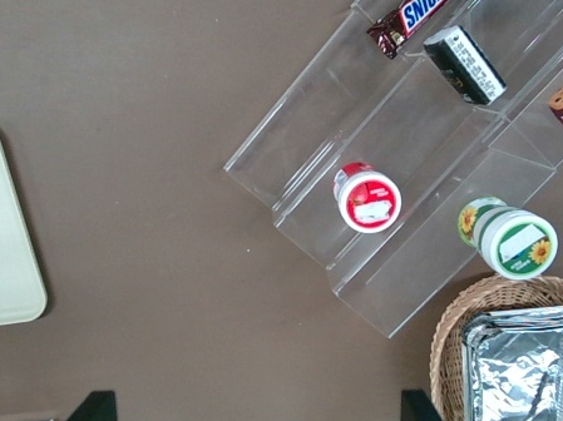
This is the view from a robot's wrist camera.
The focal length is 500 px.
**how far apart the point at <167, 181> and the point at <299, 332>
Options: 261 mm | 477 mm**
261 mm

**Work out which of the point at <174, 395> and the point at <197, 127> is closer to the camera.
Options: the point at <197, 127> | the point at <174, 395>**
the point at <197, 127>

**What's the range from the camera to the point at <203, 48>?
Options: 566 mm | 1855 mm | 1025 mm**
566 mm

